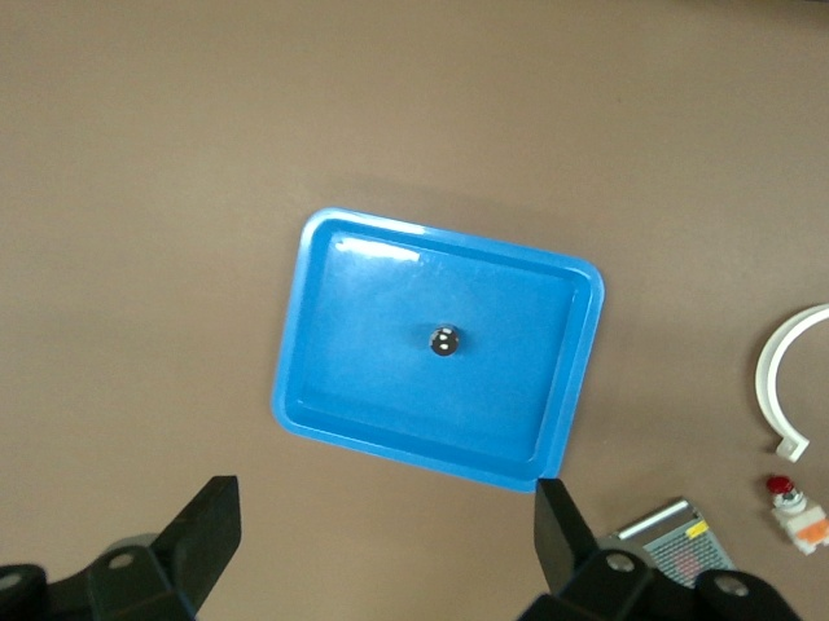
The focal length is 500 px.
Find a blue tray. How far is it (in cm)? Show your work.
Position in the image: (372, 381)
Endpoints: (287, 315), (580, 382)
Size in the image = sqrt((580 - 287)^2 + (382 - 315)^2) = 301 px
Real size ≈ 33.4 cm
Depth = focal length * real size / size in the image = 500 * 33.4 / 301 = 55.5 cm
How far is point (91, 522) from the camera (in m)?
0.655
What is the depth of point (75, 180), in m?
0.610
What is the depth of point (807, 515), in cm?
53.2
